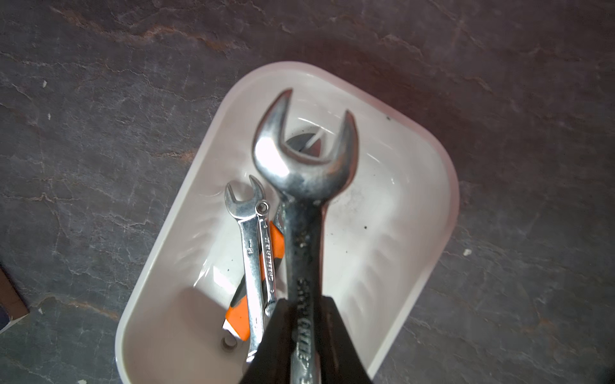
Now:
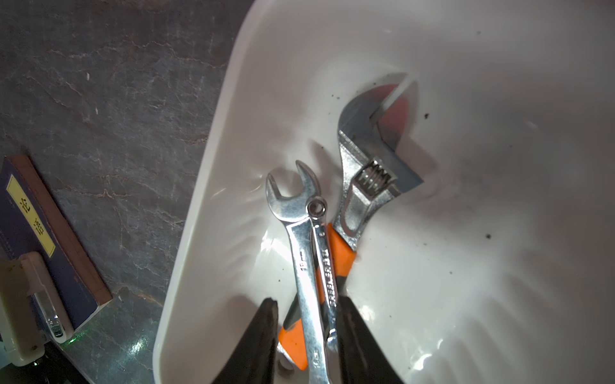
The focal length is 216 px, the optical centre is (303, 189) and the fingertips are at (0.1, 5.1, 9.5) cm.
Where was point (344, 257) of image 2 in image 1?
[280, 244]
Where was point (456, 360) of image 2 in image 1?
[350, 309]
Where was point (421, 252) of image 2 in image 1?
[329, 239]
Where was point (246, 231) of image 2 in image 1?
[203, 228]
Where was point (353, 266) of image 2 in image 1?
[286, 250]
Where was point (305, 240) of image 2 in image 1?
[253, 232]
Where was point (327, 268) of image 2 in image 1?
[268, 251]
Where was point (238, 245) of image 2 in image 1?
[195, 239]
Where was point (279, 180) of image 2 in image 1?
[234, 189]
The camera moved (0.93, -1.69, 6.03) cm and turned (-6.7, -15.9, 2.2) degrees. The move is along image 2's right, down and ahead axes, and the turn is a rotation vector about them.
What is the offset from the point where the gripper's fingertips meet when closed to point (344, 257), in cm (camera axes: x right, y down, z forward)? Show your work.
Same point in image 1: (280, 244)
Lens distortion: small
With the camera's turn undone = (280, 244) rotated by (6.7, 15.9, -2.2) degrees = (342, 218)
Disparity in y = 218 - 257 = -39 px
Pixels from centre = 218 - 189 = 29 px
Depth = (focal length * move down - pixels from centre * move ahead) / disparity = (216 * (-1.69) - 29 * 6.03) / (-39) = (-365.04 - 174.87) / (-39) = -539.91 / (-39) = 13.8 cm
Right of the camera ≈ 2.6 cm
Down from the camera ≈ 4.1 cm
Offset = (right, down, depth) - fingertips = (2.6, 4.1, 13.8) - (0.1, 5.1, 9.5) = (2.5, -1.0, 4.3) cm
If I closed now, would that point be between the fingertips? no
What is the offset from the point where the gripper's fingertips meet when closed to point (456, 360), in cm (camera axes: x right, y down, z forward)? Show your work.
Same point in image 1: (350, 309)
Lens distortion: small
With the camera's turn undone = (350, 309) rotated by (6.7, 15.9, -2.2) degrees = (418, 285)
Disparity in y = 285 - 360 = -75 px
Pixels from centre = 285 - 189 = 96 px
Depth = (focal length * move down - pixels from centre * move ahead) / disparity = (216 * (-1.69) - 96 * 6.03) / (-75) = (-365.04 - 578.88) / (-75) = -943.92 / (-75) = 12.6 cm
Right of the camera ≈ 9.0 cm
Down from the camera ≈ 9.3 cm
Offset = (right, down, depth) - fingertips = (9.0, 9.3, 12.6) - (0.1, 5.1, 9.5) = (8.9, 4.2, 3.1) cm
If I closed now, would that point be between the fingertips? no
